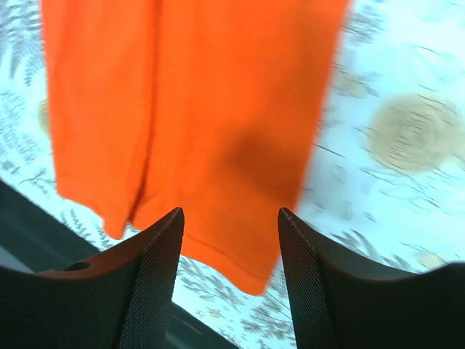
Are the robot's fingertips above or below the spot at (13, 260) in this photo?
above
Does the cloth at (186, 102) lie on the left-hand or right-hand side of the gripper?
left
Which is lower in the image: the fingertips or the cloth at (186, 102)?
the fingertips
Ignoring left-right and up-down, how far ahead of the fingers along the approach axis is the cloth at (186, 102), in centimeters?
8.0 centimeters
